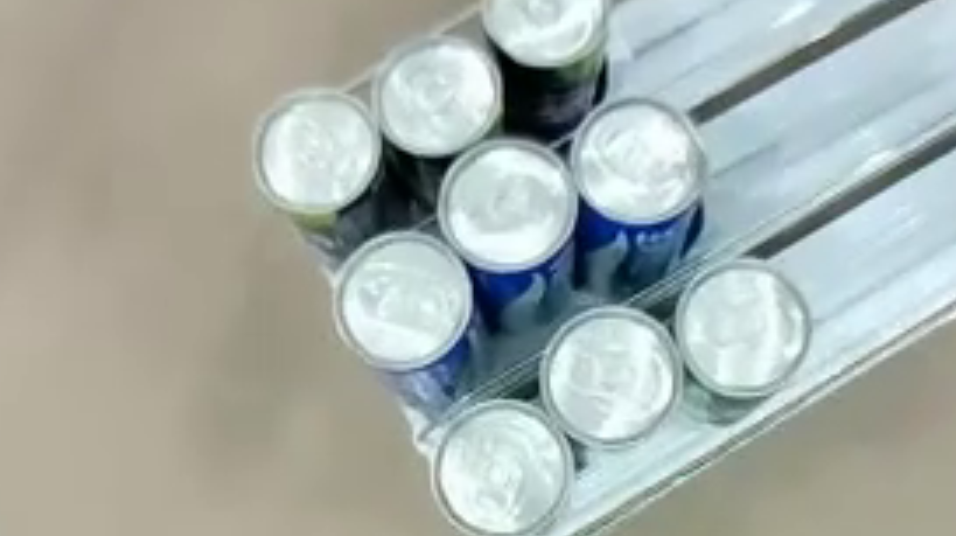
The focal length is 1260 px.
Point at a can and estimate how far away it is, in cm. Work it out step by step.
Location: (509, 197)
Opposite edges: (467, 257), (576, 202)
Size in pixels = sqrt((576 - 467)^2 + (257 - 202)^2) = 122 px
Actual size: about 4.6 cm
Distance = focal length * actual size / size in pixels = 1260 * 4.6 / 122 = 47.5 cm
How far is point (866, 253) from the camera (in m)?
0.599
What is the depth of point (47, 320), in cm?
61.2
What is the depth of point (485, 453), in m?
0.457
